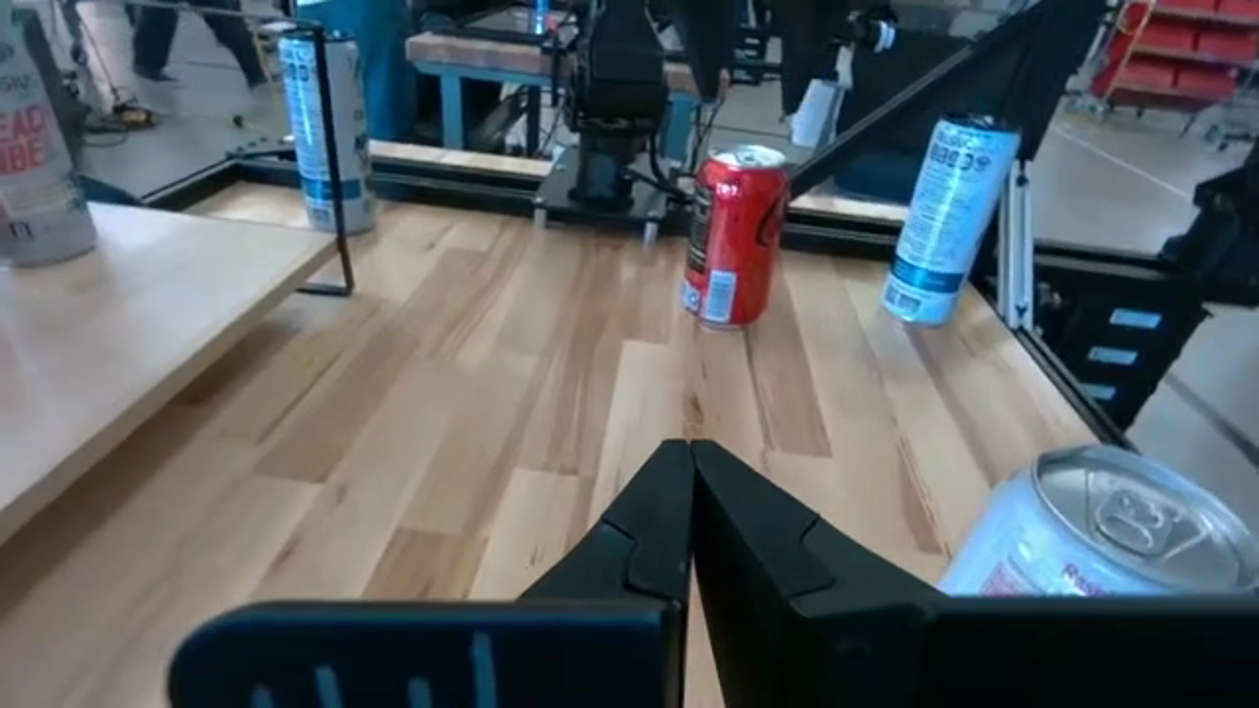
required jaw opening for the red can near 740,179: 6 cm.
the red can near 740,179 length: 13 cm.
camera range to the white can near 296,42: 47 cm.
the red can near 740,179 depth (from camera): 42 cm.
